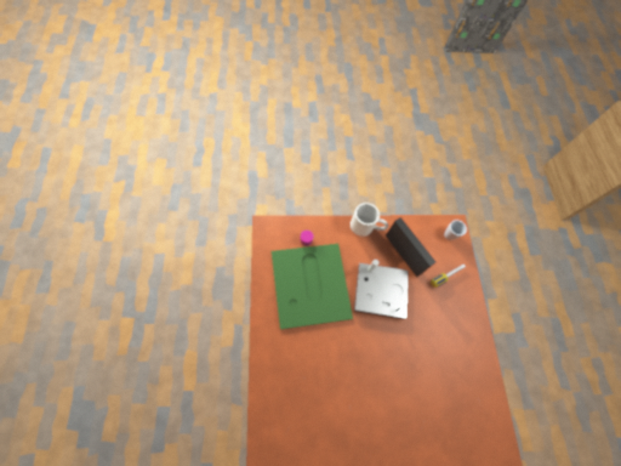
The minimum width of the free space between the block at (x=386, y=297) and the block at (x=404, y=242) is 0.021 metres.
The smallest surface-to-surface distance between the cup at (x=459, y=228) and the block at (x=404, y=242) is 0.124 metres.
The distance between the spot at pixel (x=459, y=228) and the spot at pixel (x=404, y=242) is 0.197 metres.
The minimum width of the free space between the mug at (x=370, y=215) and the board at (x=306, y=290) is 0.060 metres.
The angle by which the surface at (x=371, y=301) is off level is 4 degrees.
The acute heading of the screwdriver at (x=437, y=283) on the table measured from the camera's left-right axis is 30 degrees.
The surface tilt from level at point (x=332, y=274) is 0 degrees.
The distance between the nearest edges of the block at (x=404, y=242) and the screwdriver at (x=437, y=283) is 0.026 metres.
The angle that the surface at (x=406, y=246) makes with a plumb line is 1 degree.
